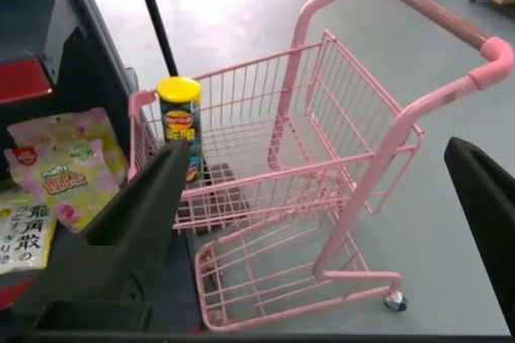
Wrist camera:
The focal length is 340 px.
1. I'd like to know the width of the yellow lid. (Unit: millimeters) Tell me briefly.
To grasp the yellow lid, the gripper must open about 68 millimetres.
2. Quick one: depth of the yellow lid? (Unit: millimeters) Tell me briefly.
Seen from the camera, the yellow lid lies at a depth of 545 millimetres.
